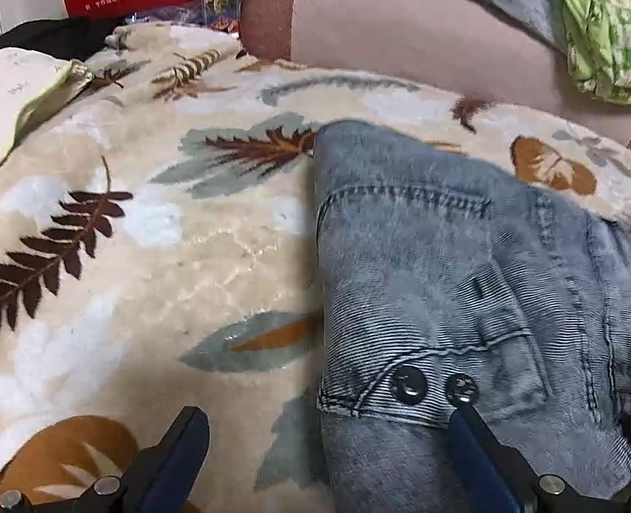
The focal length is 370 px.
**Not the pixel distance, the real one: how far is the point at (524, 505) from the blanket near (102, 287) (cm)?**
21.4 cm

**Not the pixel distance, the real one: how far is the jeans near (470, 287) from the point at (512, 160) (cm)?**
25.2 cm

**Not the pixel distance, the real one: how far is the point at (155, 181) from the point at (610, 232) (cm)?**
32.4 cm

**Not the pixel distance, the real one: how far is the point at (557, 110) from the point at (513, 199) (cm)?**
45.8 cm

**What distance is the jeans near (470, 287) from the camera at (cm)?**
14.6 cm

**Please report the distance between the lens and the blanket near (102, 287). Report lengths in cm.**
18.3 cm

